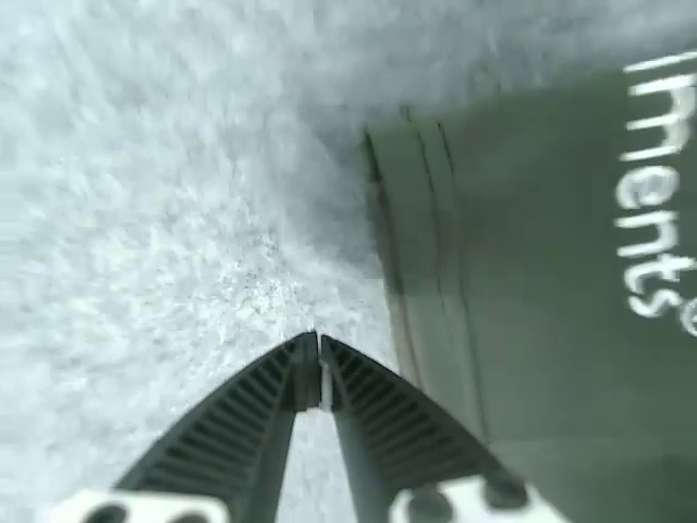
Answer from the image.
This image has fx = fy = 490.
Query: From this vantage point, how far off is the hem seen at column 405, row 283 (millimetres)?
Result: 151 millimetres
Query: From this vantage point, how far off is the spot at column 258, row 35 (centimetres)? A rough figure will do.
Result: 13 centimetres
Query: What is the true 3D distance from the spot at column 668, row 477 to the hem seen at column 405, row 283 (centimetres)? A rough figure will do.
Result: 11 centimetres
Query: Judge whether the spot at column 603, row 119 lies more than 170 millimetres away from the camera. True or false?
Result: false
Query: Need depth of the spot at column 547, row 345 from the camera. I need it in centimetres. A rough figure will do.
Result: 15 centimetres
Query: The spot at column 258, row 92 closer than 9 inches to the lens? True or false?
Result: true
